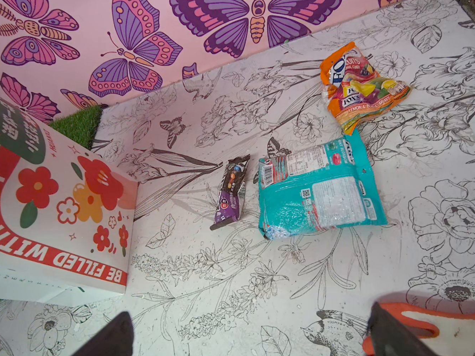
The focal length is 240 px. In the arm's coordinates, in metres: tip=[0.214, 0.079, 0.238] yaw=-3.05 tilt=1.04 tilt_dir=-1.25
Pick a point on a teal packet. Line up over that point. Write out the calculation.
Teal packet: pixel (317, 183)
Spot straight below the gripper: (321, 336)
Gap right in the picture ≈ 0.022 m
Gap up in the picture ≈ 0.172 m
Picture right, in the arm's axes = (cos(yaw), sin(yaw)) = (cos(-3.05), sin(-3.05)) = (-0.996, -0.091)
Picture up, in the arm's axes = (-sin(yaw), cos(yaw)) = (0.091, -0.996)
Move = gap right × picture right + gap up × picture up = 0.022 × (-0.996, -0.091) + 0.172 × (0.091, -0.996) = (-0.006, -0.173) m
Target = tip + move = (0.214, 0.079) + (-0.006, -0.173) = (0.208, -0.094) m
Distance to move = √((-0.006)² + (-0.173)²) = 0.173 m
Already lined up (within 0.02 m)? 0.173 ≥ 0.02, so no
